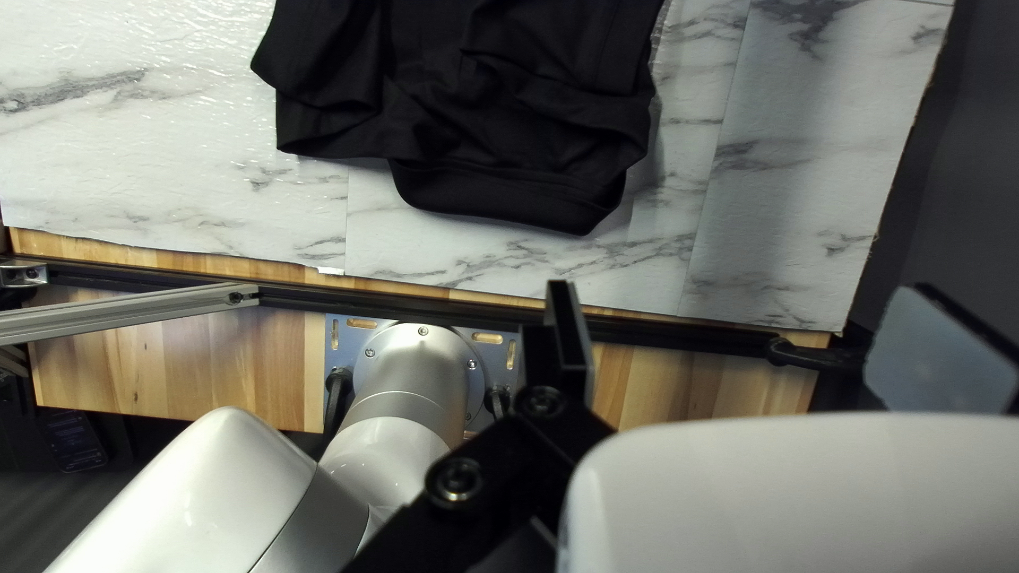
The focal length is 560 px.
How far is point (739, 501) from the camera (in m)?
0.068
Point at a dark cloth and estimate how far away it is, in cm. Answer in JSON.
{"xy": [490, 92], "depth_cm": 44.3}
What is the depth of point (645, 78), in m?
0.439
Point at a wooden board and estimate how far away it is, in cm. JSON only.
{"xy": [239, 357], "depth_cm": 54.4}
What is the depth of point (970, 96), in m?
0.457
